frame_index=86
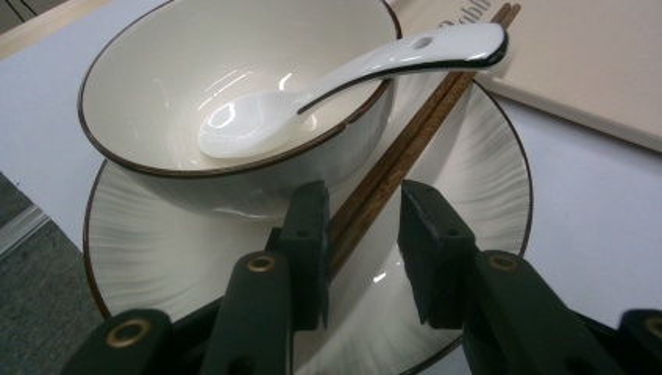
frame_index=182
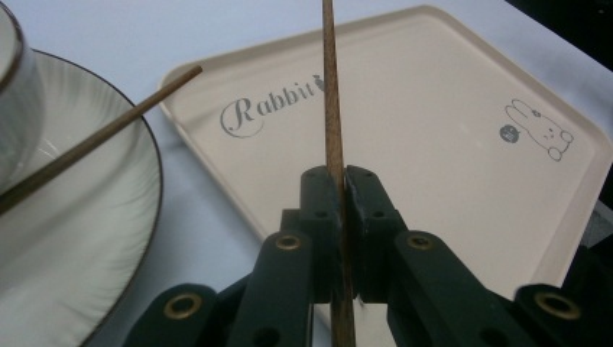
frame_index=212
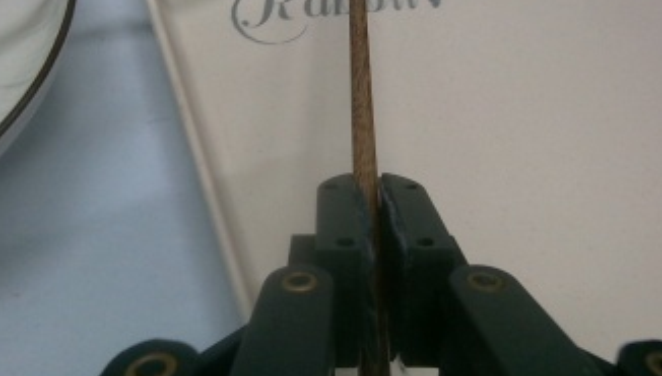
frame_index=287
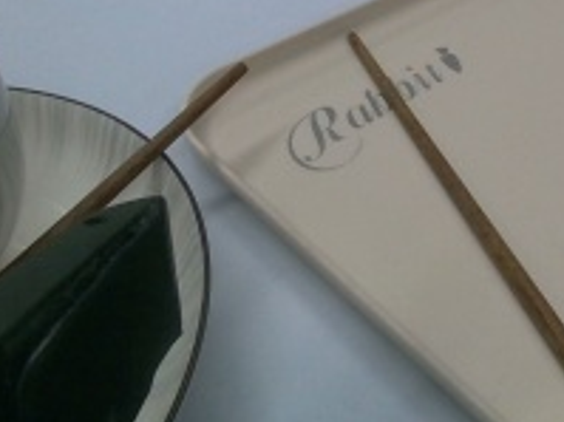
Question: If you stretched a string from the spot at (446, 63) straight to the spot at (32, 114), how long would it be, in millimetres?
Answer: 168

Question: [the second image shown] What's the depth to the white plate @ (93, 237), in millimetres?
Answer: 141

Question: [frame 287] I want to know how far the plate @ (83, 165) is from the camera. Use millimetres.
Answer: 215

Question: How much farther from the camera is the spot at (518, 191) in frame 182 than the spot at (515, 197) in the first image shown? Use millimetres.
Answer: 123

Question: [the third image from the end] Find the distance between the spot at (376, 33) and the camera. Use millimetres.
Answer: 329

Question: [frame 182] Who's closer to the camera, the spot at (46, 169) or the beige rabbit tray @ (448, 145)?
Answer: spot at (46, 169)

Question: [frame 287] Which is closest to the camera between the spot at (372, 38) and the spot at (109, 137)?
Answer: spot at (109, 137)

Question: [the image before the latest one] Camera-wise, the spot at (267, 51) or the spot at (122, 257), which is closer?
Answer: spot at (122, 257)

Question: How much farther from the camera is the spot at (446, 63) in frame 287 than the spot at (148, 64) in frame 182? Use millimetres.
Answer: 50

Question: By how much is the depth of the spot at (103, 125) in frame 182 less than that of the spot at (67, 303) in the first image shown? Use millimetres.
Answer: 616

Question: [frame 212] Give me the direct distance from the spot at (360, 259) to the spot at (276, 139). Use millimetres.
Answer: 76

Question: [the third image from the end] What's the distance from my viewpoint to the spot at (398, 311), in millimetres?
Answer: 73

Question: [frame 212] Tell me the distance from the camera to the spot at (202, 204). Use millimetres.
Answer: 132

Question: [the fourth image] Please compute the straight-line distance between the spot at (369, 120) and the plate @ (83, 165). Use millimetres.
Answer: 107

